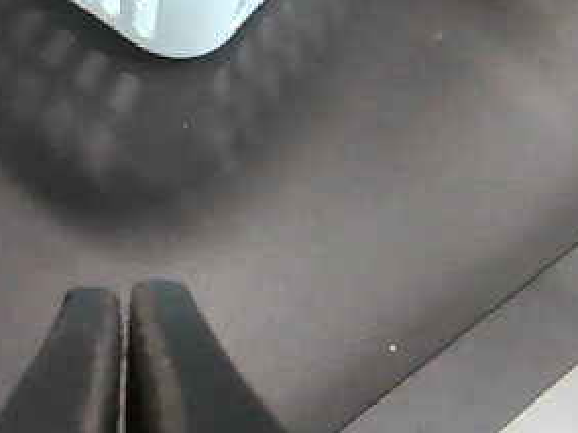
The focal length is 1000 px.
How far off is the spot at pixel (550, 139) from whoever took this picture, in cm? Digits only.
41.7

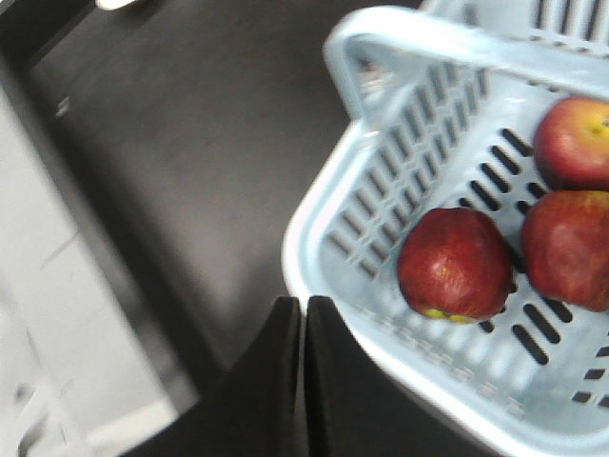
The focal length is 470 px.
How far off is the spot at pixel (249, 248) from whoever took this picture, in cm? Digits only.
46.9

